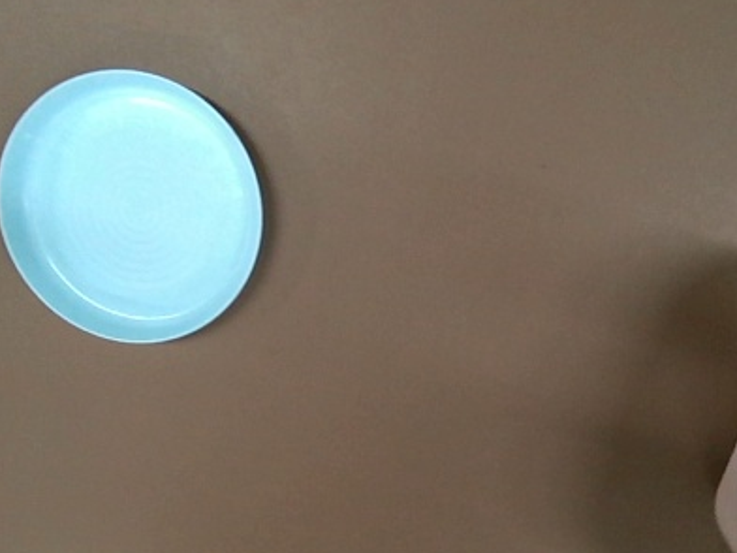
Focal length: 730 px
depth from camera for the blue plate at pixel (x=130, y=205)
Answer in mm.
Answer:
531 millimetres from the camera.
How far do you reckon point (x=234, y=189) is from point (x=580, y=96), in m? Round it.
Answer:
Around 0.24 metres.
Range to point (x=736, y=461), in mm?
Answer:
Estimated at 496 millimetres.
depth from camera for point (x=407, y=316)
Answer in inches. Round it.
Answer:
21 inches, roughly.
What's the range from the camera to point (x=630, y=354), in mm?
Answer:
The depth is 514 millimetres.
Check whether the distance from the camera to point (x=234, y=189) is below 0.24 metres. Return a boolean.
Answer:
False
